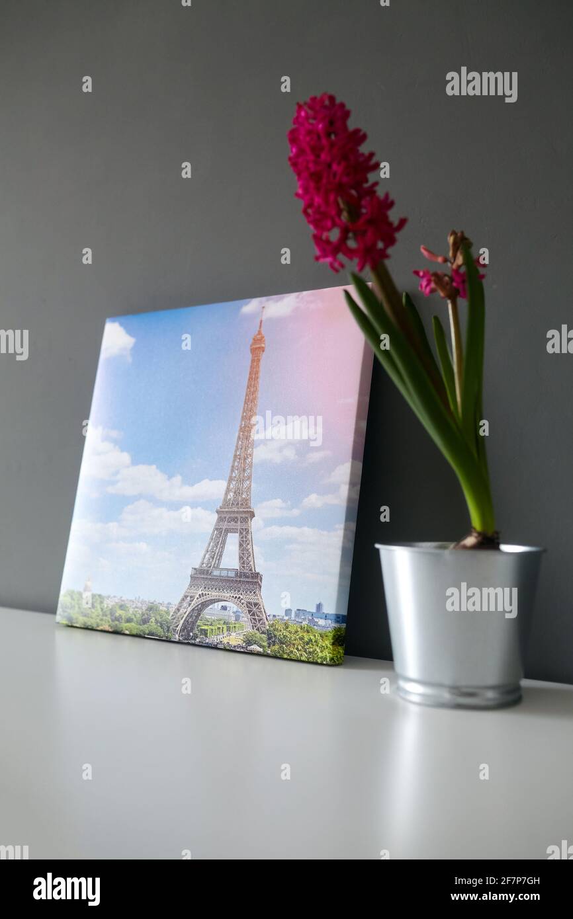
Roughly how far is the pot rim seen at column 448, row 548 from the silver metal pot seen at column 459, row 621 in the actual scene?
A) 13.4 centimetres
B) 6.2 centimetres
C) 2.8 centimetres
B) 6.2 centimetres
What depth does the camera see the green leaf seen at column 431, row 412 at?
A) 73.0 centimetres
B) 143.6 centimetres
A) 73.0 centimetres
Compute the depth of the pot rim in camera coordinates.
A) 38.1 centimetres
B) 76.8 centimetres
B) 76.8 centimetres
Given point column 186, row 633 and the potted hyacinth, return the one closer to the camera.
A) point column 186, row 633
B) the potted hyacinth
B) the potted hyacinth
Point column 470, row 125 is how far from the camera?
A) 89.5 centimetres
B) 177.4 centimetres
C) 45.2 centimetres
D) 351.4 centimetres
A) 89.5 centimetres
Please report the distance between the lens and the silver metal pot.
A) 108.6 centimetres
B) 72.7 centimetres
B) 72.7 centimetres
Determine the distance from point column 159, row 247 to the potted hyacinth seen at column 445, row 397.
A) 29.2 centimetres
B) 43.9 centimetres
B) 43.9 centimetres
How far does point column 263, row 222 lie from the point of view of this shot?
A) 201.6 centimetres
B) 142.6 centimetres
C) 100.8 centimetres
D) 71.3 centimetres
C) 100.8 centimetres
